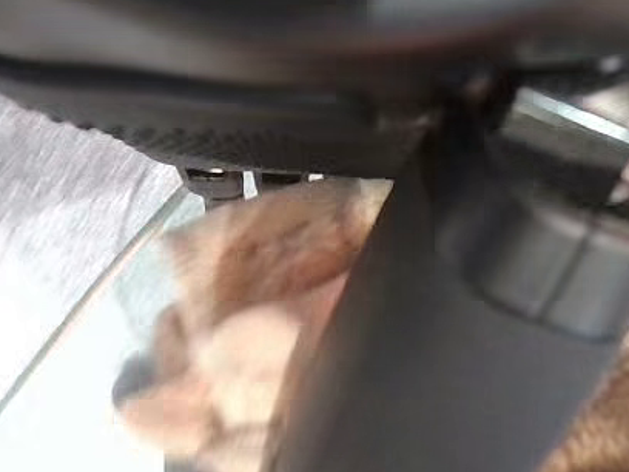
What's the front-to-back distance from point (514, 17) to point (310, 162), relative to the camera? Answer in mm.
Approximately 35 mm.
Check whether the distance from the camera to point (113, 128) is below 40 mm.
no
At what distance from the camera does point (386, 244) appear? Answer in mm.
Somewhere near 63 mm.
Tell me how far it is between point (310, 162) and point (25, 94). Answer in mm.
Approximately 42 mm.
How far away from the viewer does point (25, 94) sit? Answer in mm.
Depth: 64 mm.
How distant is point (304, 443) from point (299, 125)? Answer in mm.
50 mm
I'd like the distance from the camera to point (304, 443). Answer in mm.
Roughly 74 mm from the viewpoint.
